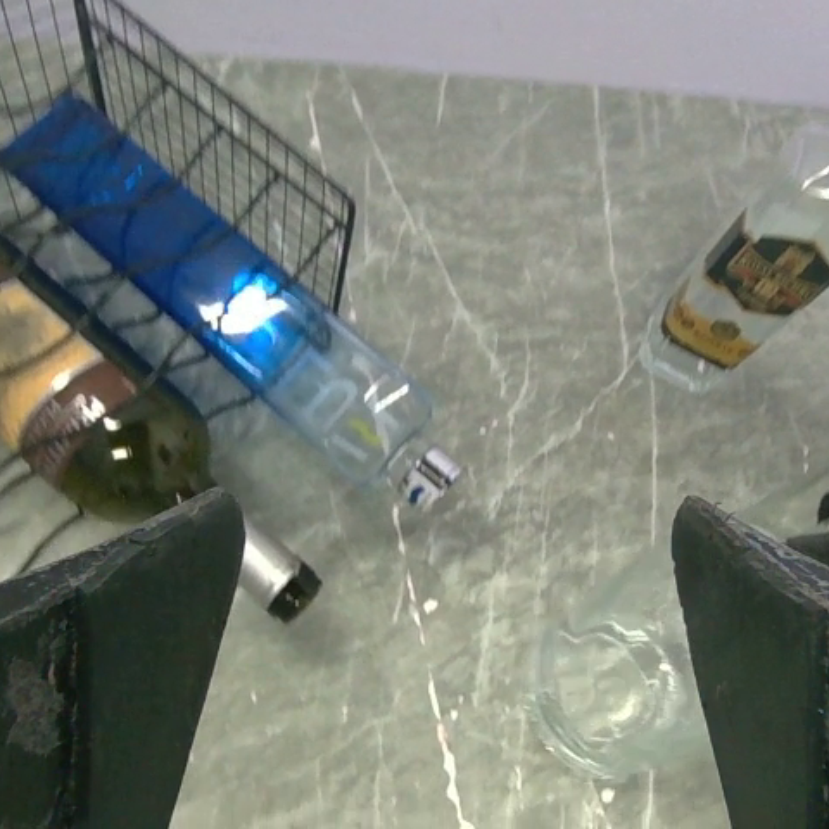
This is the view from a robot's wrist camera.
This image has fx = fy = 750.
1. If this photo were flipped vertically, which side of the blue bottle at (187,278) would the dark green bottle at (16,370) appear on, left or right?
left
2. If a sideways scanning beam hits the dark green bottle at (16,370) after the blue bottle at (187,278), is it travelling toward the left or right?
left
